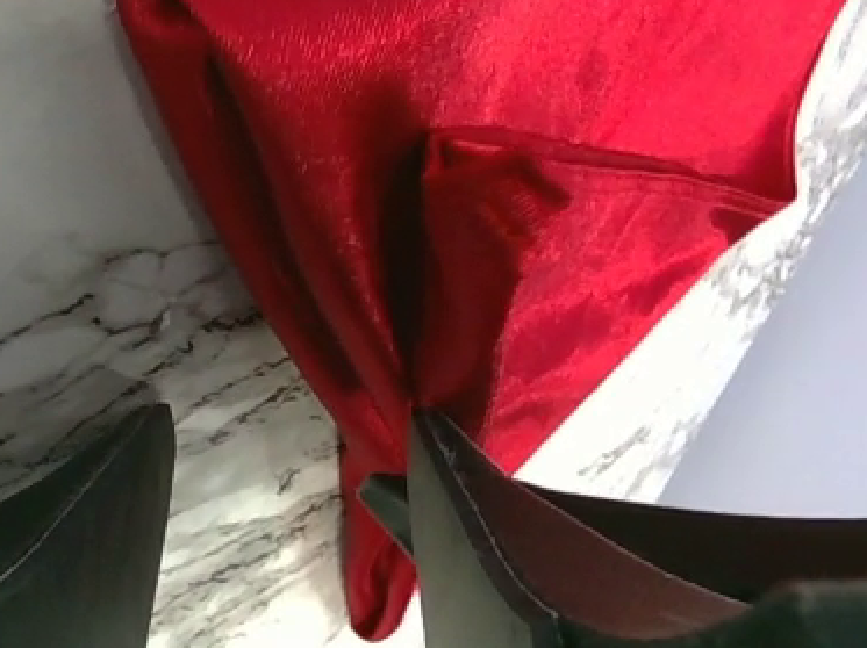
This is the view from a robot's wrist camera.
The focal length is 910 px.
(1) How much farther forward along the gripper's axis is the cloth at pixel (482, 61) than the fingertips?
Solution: 5.1 cm
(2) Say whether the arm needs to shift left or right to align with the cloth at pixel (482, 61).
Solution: right
